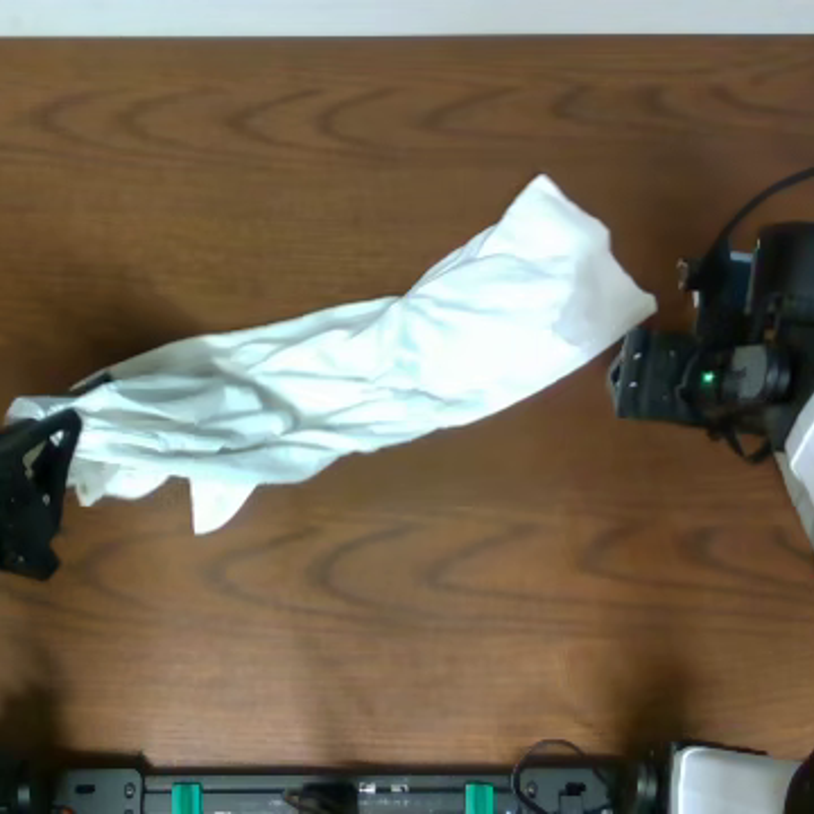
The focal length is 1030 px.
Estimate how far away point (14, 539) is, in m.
0.549
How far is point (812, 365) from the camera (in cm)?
55.8
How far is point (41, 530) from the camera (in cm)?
59.1
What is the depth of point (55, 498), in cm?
60.6
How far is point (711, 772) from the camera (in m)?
0.639
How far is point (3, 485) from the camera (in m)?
0.542
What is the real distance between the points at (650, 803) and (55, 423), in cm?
47.5
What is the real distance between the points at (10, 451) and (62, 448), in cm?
5.4
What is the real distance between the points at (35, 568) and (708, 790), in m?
0.433
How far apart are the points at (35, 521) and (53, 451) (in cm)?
5.6
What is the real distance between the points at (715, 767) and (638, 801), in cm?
8.8
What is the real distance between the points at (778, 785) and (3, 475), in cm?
44.2
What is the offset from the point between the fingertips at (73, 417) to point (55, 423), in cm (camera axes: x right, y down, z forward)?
-0.7, 0.4, -2.2
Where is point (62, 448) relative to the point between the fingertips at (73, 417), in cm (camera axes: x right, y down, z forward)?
-0.4, 1.9, -1.3
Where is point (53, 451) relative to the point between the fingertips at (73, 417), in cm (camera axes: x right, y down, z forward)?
-1.1, 2.1, -0.8
